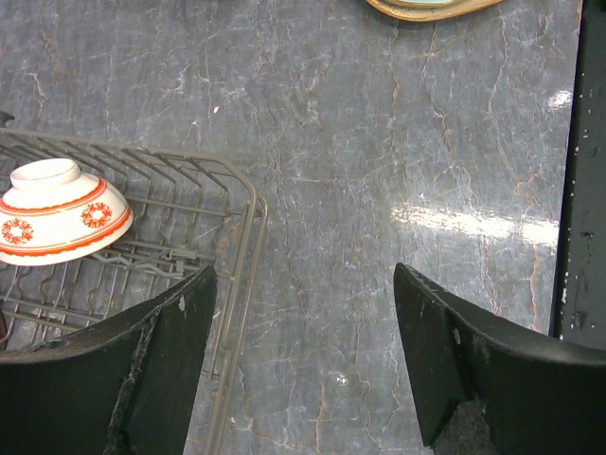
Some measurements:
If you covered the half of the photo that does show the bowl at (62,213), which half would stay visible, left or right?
Right.

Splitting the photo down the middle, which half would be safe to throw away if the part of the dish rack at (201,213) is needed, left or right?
Right.

